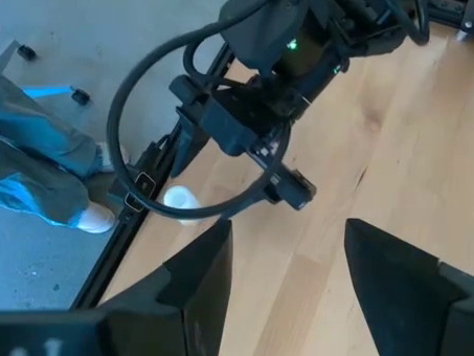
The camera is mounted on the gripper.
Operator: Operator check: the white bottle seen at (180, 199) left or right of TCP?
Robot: Left.
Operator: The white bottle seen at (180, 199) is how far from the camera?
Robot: Maybe 382 millimeters.
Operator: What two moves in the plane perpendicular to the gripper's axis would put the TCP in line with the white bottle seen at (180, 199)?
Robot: You'd move 104 millimeters to the left and 104 millimeters down.
